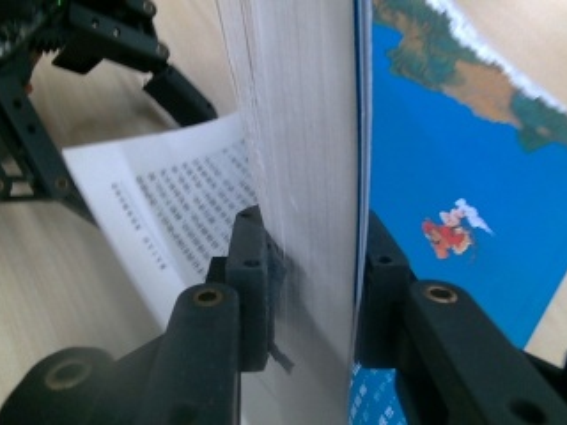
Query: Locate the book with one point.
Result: [310, 133]
